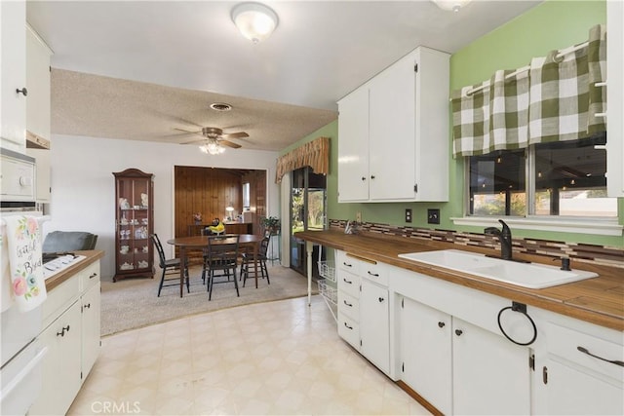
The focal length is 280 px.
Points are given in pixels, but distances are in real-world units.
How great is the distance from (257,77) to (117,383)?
255 cm

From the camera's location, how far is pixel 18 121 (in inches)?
48.8

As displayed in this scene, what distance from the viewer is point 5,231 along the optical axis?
909 mm

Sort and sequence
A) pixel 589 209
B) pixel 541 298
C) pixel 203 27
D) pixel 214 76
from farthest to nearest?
pixel 214 76 → pixel 203 27 → pixel 589 209 → pixel 541 298

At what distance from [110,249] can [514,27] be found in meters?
5.88

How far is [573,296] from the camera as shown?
40.4 inches

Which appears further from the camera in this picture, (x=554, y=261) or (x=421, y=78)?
(x=421, y=78)

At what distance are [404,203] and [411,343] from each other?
4.15 feet

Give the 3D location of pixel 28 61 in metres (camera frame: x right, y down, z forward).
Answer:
(-1.72, -0.89, 1.73)

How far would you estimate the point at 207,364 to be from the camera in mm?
2174

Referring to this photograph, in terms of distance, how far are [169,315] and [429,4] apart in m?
3.57

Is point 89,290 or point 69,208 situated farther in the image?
point 69,208

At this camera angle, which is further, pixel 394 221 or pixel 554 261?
pixel 394 221

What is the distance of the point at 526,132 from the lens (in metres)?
1.66

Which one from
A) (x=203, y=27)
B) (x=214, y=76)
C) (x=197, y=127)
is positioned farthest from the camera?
(x=197, y=127)

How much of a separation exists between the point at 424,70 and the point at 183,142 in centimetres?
434

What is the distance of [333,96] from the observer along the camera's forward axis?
2.97m

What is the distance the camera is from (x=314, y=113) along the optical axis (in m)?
3.56

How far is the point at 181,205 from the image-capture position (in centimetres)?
762

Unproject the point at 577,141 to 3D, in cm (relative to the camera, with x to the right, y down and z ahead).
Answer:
(145, -36, 155)

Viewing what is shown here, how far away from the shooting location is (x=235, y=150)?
18.5ft

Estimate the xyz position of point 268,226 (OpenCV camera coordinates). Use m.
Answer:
(-0.88, 0.38, 5.74)

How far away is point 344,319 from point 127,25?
8.57ft
